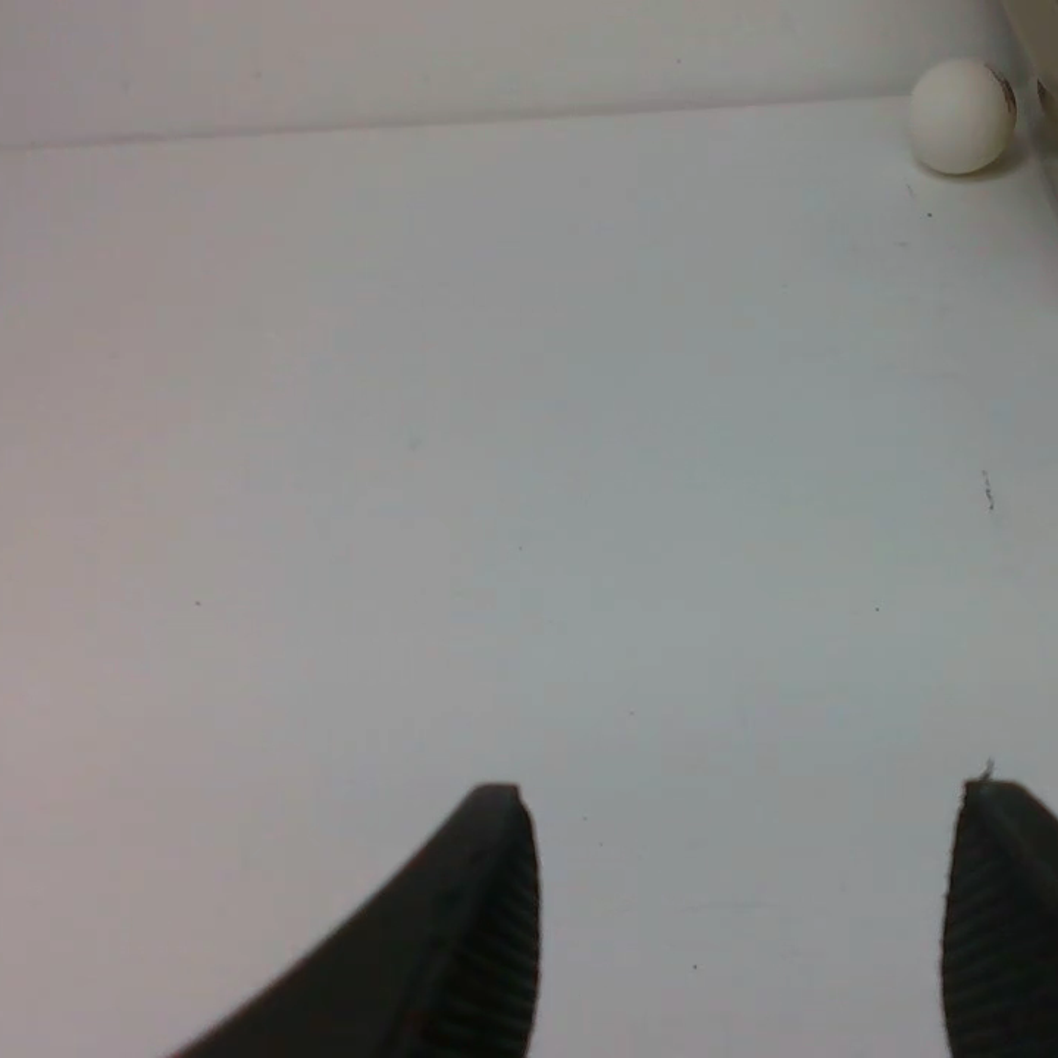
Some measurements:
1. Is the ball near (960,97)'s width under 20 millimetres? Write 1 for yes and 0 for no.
0
